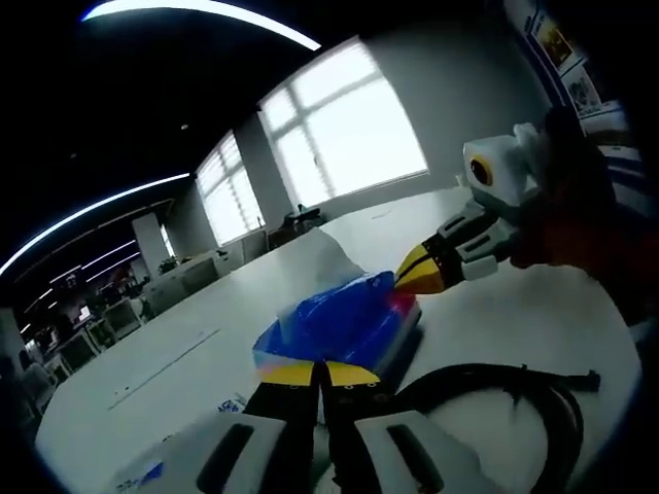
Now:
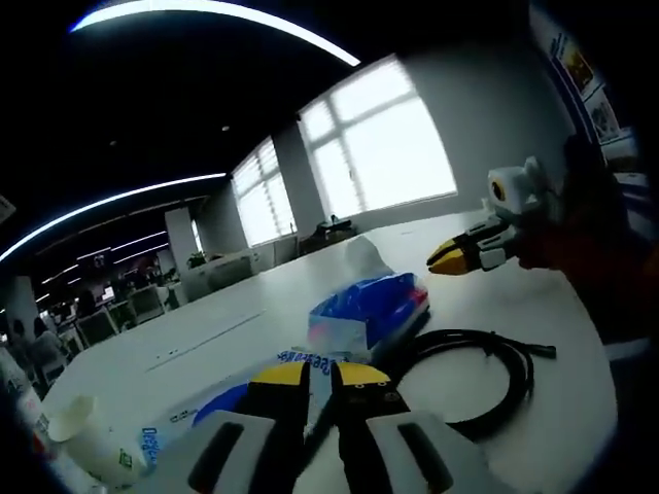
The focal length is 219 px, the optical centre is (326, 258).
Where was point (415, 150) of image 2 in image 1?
[381, 131]
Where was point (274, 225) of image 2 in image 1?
[242, 221]
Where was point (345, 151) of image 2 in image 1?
[309, 138]
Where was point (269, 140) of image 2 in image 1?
[230, 134]
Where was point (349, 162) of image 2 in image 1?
[314, 148]
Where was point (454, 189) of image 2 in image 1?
[425, 168]
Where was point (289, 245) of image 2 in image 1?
[259, 239]
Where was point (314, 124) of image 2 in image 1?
[275, 113]
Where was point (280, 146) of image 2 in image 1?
[242, 140]
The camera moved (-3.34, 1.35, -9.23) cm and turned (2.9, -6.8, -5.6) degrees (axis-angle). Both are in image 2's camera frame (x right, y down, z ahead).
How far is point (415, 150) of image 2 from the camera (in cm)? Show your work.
Match in image 1: (381, 131)
Lens distortion: too large to triangulate
Depth by eye ≈ 202.9 cm
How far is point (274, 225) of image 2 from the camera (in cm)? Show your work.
Match in image 1: (242, 221)
Lens distortion: small
With the camera's turn undone = (242, 221) rotated by (-2.9, 6.8, 5.6) degrees = (274, 227)
Parallax in y = 227 - 225 = 2 px, too small to triangulate
Depth by eye ≈ 391.9 cm
